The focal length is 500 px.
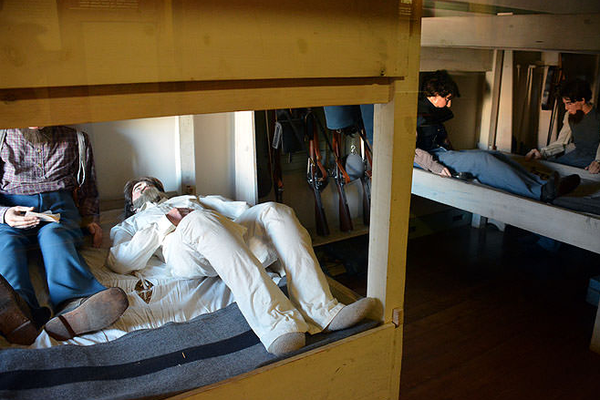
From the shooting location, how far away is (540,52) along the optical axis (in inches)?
115

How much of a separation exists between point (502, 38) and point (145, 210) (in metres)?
2.06

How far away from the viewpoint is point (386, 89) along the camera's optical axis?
1108 millimetres

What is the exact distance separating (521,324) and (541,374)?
0.42 m

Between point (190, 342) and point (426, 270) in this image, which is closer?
point (190, 342)

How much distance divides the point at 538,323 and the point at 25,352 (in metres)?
2.31

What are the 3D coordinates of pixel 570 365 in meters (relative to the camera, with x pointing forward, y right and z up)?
(2.23, 1.22, -0.75)

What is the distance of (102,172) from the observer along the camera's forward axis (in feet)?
5.71

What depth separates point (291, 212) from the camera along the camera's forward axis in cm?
187

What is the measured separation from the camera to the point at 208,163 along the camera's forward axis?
2.30 metres

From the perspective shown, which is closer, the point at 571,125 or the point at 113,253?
the point at 113,253

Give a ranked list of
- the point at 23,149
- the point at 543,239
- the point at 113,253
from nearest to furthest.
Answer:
1. the point at 23,149
2. the point at 113,253
3. the point at 543,239

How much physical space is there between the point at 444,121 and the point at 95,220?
236 cm

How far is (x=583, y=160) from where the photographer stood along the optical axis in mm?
2824

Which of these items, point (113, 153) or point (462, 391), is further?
point (462, 391)

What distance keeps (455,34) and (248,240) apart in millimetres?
1545

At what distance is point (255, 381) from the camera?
3.59 feet

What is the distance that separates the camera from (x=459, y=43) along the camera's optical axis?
104 inches

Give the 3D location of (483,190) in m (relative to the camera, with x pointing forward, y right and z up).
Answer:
(2.93, 1.08, 0.05)

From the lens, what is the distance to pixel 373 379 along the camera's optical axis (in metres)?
1.29

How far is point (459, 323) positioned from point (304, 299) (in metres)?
1.30

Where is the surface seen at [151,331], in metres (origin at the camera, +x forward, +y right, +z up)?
(1.52, -0.45, -0.39)

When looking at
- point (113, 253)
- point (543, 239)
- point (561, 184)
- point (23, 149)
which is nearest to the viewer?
point (23, 149)
